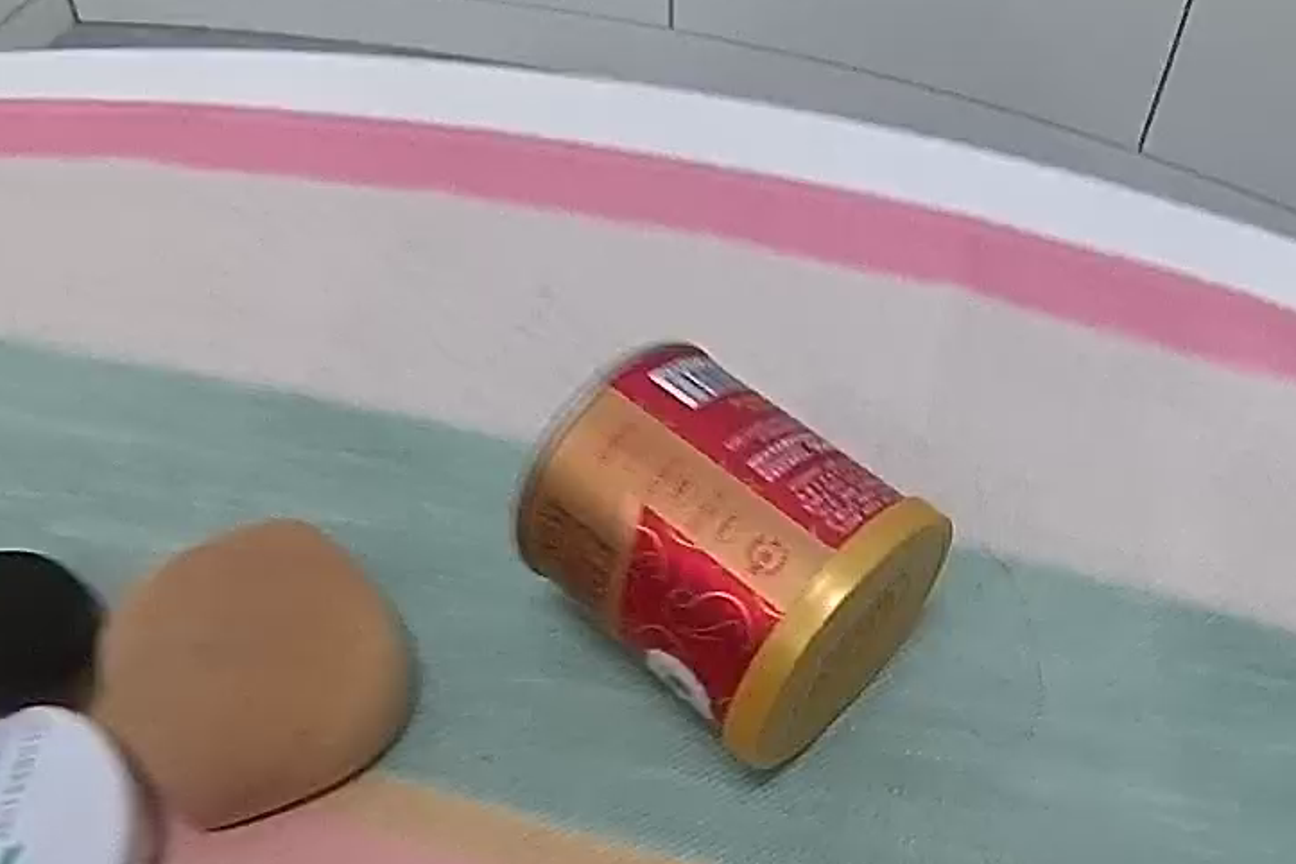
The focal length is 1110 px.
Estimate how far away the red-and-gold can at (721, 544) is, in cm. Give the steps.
True size: about 5.3 cm
Edge pixels: (631, 661), (813, 427)
Apparent size = sqrt((813 - 631)^2 + (661 - 427)^2) = 296 px
Depth = focal length * true size / apparent size = 1110 * 5.3 / 296 = 19.9 cm
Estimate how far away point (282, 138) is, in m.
0.316
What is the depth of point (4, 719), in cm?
19.6
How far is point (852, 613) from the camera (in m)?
0.182
